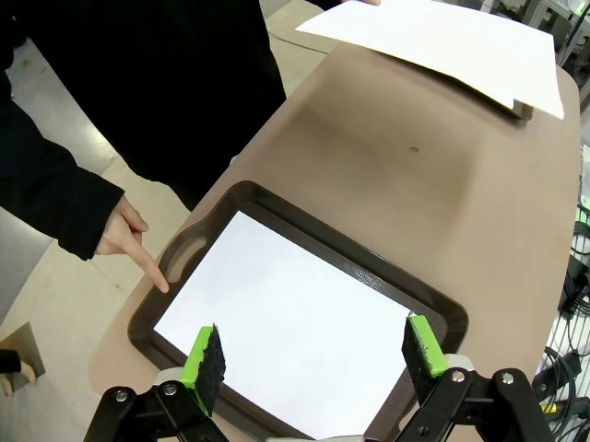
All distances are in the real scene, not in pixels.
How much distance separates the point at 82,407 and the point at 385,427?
142.0cm

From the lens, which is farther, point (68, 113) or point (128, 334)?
point (68, 113)

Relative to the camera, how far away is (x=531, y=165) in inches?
20.60

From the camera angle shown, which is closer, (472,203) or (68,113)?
(472,203)

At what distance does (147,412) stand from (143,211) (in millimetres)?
1528

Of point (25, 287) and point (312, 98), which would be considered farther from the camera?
point (25, 287)

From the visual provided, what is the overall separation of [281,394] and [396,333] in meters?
0.172

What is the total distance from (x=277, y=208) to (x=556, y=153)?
1.951 ft

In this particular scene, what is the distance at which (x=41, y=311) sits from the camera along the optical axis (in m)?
1.283

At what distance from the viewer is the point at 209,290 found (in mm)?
444

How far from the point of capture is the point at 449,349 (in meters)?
0.393

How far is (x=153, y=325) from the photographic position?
1.388 feet

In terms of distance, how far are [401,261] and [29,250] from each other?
73.15 inches

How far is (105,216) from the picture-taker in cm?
33.8

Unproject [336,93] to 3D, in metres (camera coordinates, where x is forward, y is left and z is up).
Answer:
(0.578, -0.079, 0.240)

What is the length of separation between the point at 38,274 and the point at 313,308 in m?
1.639

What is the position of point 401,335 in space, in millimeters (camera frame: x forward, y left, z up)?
(417, -146, -151)

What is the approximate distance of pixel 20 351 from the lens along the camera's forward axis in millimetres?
1204

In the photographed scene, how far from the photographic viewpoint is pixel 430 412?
0.075 m

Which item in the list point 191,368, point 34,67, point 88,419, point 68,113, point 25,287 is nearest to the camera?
point 191,368

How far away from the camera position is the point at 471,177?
0.511 metres

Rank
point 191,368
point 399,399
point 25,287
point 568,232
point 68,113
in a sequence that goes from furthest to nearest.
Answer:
point 68,113 → point 25,287 → point 568,232 → point 399,399 → point 191,368

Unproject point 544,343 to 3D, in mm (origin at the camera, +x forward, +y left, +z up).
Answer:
(401, -403, -191)
